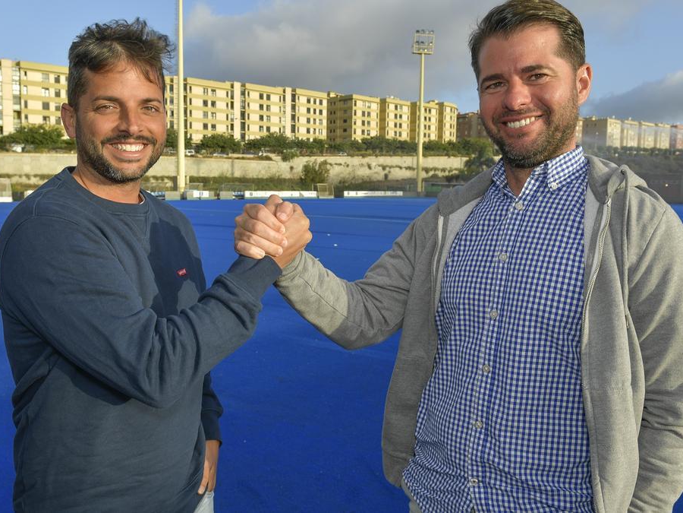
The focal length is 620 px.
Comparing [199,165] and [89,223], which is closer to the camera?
[89,223]

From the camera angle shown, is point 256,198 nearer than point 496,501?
No

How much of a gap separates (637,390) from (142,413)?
132 cm

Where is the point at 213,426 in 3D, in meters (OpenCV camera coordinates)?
(-0.46, 0.61, 2.19)

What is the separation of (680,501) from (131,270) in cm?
315

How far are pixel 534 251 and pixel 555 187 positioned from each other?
24 centimetres

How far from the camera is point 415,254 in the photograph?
2.20 m

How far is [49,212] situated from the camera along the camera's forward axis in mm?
1526

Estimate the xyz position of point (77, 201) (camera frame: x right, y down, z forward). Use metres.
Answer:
(-0.73, -0.15, 1.66)

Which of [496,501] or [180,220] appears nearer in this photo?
[496,501]

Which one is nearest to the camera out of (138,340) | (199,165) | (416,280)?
(138,340)

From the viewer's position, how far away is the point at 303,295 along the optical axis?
1.96 m

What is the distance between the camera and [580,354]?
5.57 feet

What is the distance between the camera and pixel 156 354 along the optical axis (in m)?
1.41

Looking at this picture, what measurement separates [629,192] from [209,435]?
156 centimetres

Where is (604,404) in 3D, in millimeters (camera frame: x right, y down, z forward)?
(680, 384, 1646)

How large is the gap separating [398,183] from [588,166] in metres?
68.3

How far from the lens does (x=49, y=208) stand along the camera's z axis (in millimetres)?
1538

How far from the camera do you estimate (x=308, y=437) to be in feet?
13.2

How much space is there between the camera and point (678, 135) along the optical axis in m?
51.1

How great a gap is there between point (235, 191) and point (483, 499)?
138ft

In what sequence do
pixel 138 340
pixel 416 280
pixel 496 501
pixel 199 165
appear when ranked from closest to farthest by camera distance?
1. pixel 138 340
2. pixel 496 501
3. pixel 416 280
4. pixel 199 165

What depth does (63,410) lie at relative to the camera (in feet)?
5.07
